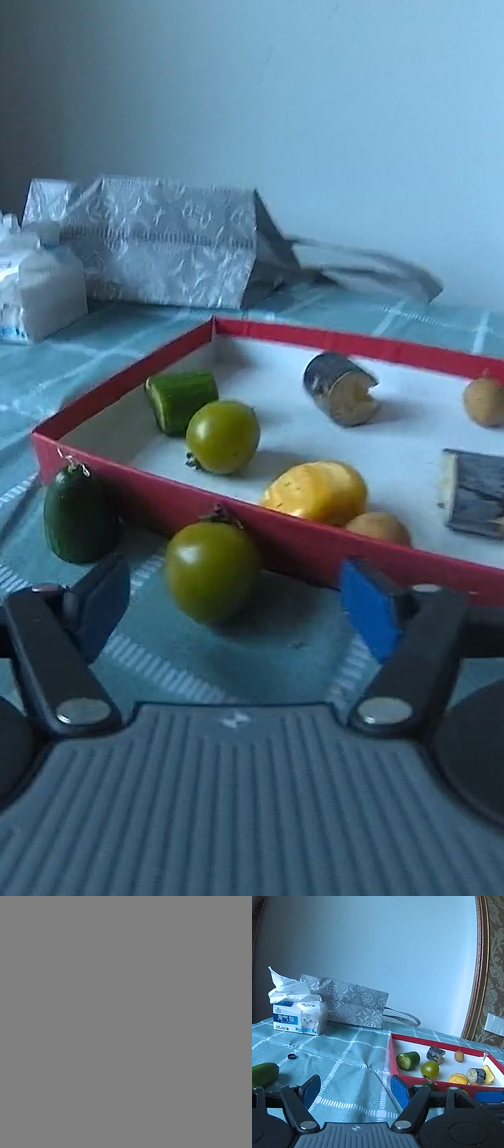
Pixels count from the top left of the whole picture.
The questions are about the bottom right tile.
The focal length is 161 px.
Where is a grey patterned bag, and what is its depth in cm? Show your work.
Position in the image: (355, 1003)
Opposite edges: (354, 1024), (364, 986)
Span in the image = √((364 − 354)² + (1024 − 986)²) = 39 px
Real span ≈ 12.2 cm
Depth = focal length × real span / span in the image = 161 × 12.2 / 39 = 50.4 cm
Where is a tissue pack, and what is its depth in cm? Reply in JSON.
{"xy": [299, 1016], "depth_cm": 37.2}
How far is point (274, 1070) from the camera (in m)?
0.215
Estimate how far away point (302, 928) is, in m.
0.702
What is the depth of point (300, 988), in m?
0.370
